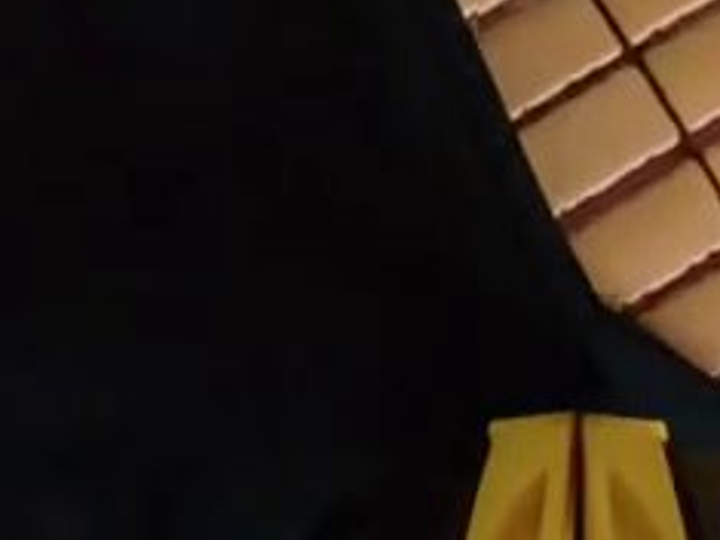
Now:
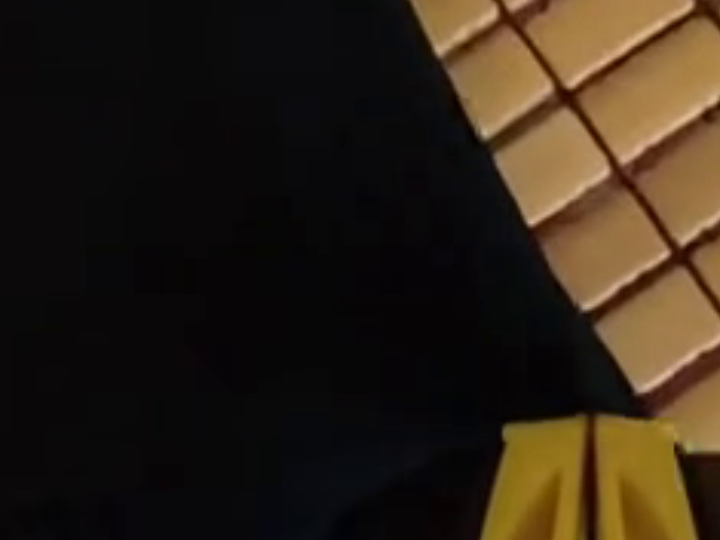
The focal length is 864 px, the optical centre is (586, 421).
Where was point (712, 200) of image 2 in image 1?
out of view
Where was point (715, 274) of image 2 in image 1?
[666, 74]
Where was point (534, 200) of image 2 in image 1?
out of view
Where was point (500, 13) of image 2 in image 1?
out of view
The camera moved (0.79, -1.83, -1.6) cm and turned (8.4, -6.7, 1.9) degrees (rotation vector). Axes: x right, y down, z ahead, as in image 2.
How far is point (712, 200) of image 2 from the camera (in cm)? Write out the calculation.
Same point in image 1: out of view, so can't triangulate
Depth by eye ≈ 23.6 cm
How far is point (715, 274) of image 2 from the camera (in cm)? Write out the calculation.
Same point in image 1: (666, 74)
Lens distortion: too large to triangulate
Depth by eye ≈ 23.7 cm
